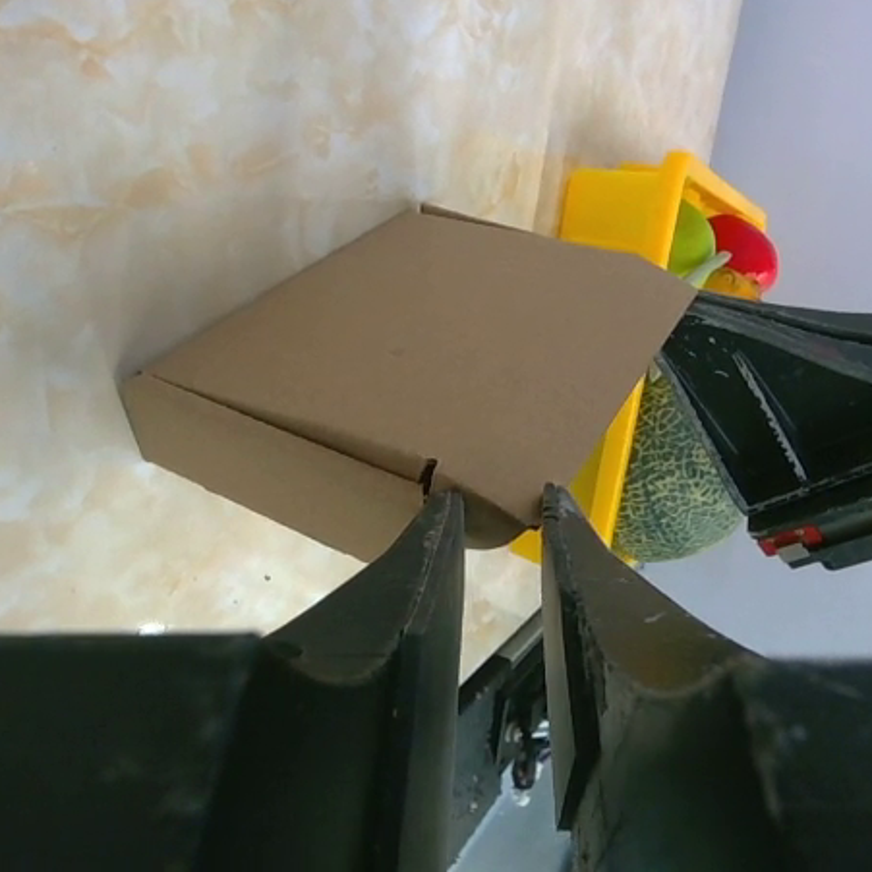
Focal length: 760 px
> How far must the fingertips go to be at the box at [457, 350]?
The gap is 52 mm.
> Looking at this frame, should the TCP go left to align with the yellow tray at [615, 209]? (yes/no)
no
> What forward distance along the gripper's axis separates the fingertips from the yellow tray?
Roughly 246 mm.
